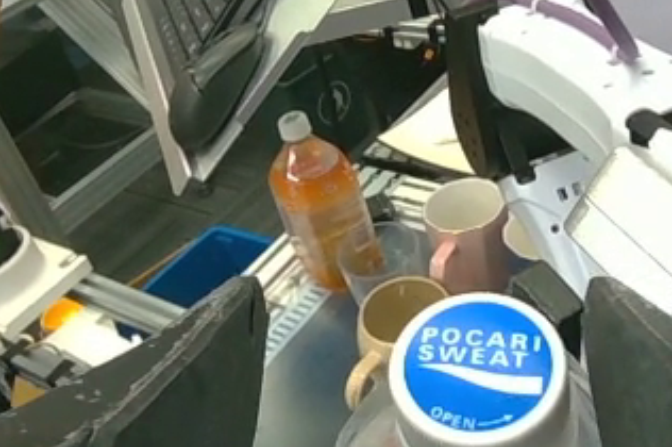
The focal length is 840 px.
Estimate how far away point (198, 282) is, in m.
1.626
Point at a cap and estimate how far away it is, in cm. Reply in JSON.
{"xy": [430, 348], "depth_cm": 13.6}
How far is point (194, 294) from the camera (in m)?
1.625
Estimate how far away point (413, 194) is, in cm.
105.0
